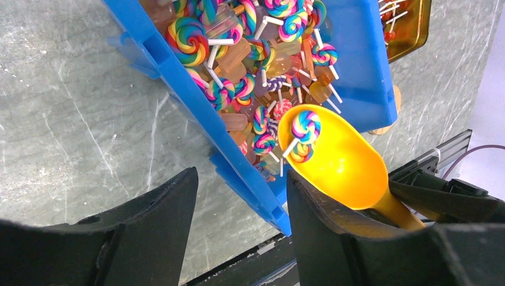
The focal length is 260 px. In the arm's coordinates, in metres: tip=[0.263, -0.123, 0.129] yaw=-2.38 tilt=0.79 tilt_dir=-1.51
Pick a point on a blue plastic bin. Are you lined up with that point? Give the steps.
Blue plastic bin: at (363, 86)
Spot straight below the gripper: (232, 168)
Offset right in the image ≈ 0.143 m
Offset up in the image ≈ 0.042 m
Image right, in the arm's axes = (cos(yaw), sin(yaw)) = (cos(-2.38), sin(-2.38)) = (-0.724, -0.690)
Image up, in the arm's axes = (-sin(yaw), cos(yaw)) = (0.690, -0.724)
Move = offset right · image right + offset up · image up = 0.143 · (-0.724, -0.690) + 0.042 · (0.690, -0.724) = (-0.075, -0.129) m
Goal = tip + move = (0.263, -0.123) + (-0.075, -0.129) = (0.188, -0.252) m
Distance to move = √((-0.075)² + (-0.129)²) = 0.149 m
Lined up (within 0.02 m)? 0.149 ≥ 0.02, so no
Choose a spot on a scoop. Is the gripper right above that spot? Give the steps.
Scoop: at (344, 170)
Spot straight below the gripper: (232, 168)
Offset right in the image ≈ 0.122 m
Offset up in the image ≈ -0.032 m
Image right, in the arm's axes = (cos(yaw), sin(yaw)) = (cos(-2.38), sin(-2.38)) = (-0.724, -0.690)
Image up, in the arm's axes = (-sin(yaw), cos(yaw)) = (0.690, -0.724)
Move = offset right · image right + offset up · image up = 0.122 · (-0.724, -0.690) + (-0.032) · (0.690, -0.724) = (-0.110, -0.061) m
Goal = tip + move = (0.263, -0.123) + (-0.110, -0.061) = (0.153, -0.184) m
Distance to move = √((-0.110)² + (-0.061)²) = 0.126 m
Lined up (within 0.02 m)? 0.126 ≥ 0.02, so no
